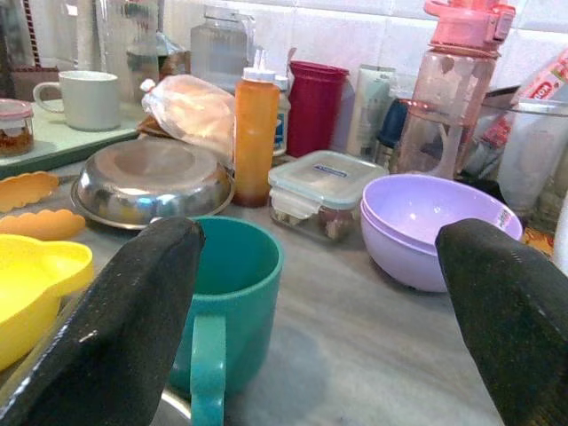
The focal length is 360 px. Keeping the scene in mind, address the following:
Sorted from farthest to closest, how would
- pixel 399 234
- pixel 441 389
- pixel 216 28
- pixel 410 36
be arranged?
pixel 216 28 → pixel 410 36 → pixel 399 234 → pixel 441 389

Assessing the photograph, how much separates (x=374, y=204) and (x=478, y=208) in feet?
0.34

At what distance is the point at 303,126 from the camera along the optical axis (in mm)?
620

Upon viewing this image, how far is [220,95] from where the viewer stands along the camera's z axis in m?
0.52

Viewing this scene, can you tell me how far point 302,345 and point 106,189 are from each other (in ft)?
0.82

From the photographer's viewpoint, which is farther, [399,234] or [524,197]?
[524,197]

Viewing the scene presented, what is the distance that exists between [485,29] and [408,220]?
0.20 m

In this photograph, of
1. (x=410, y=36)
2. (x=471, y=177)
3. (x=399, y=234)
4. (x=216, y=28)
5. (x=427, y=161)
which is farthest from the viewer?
(x=216, y=28)

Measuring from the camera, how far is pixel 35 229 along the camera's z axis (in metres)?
0.33

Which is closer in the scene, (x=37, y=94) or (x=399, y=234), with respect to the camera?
(x=399, y=234)

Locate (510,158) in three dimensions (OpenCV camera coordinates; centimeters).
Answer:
(28.5, -5.9, 45.3)

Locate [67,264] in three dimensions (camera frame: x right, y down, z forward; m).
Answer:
(-0.155, 0.042, 0.255)

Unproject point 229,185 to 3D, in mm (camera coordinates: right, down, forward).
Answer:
(-66, -24, 432)

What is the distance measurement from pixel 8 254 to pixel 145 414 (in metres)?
0.26

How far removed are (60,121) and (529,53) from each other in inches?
29.04

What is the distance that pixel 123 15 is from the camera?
2.106ft

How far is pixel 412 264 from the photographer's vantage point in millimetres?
305

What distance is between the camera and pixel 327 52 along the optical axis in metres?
0.66

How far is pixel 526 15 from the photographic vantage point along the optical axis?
48.0 centimetres

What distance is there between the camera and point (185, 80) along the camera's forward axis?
0.51m

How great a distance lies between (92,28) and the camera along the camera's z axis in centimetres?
72.0

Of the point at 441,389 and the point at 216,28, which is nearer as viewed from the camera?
the point at 441,389

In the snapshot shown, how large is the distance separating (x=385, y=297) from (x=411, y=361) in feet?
0.23
